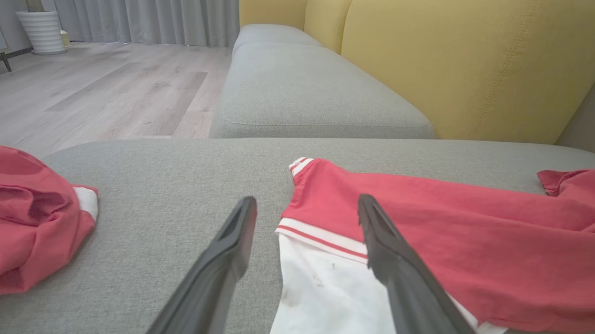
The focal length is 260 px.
- Does the surface at (x=557, y=270) lie beyond 0.09 m of the camera? (yes/no)
- yes
- Work out whether the surface at (x=304, y=49) or the surface at (x=164, y=42) is the more distant one. Reply in plain English.
- That would be the surface at (x=164, y=42).
- Can you tell if the surface at (x=32, y=26) is closer to the camera than the surface at (x=95, y=107)? (yes/no)
- no
- So is the surface at (x=42, y=242) further from the camera than 0.32 m, would you say? (yes/no)
- no
